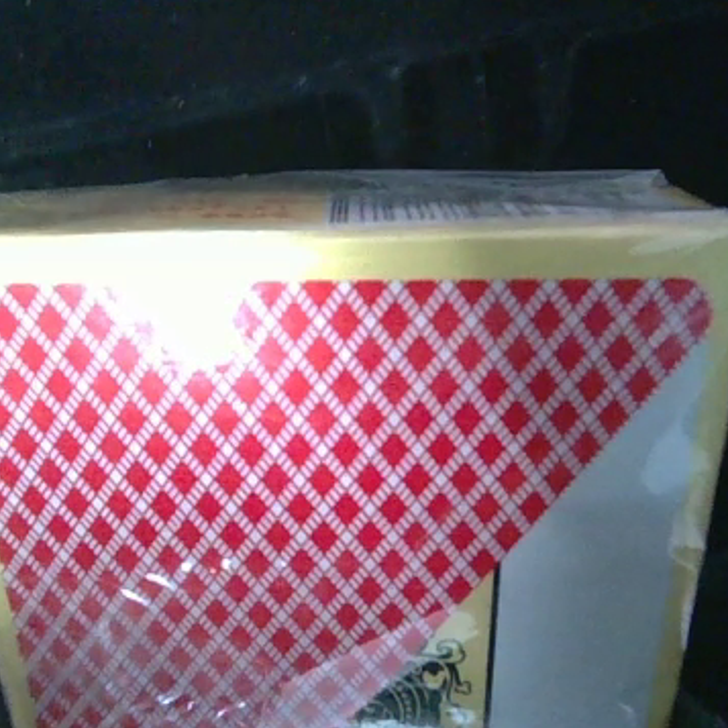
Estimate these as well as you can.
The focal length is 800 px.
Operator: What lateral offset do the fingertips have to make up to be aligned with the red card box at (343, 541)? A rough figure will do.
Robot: 1 millimetre right
